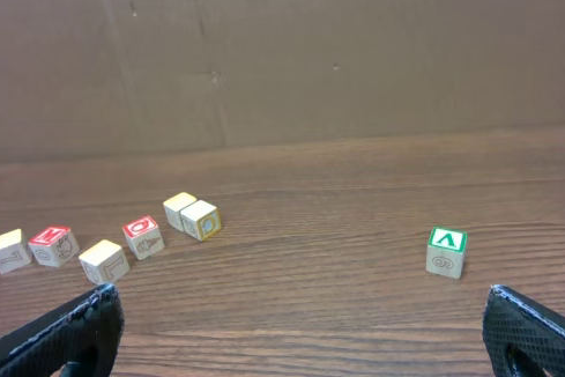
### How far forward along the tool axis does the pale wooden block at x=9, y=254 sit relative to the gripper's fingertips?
around 0.246 meters

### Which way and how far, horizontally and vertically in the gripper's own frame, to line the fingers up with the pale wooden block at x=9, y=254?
0.311 meters left, 0.177 meters down

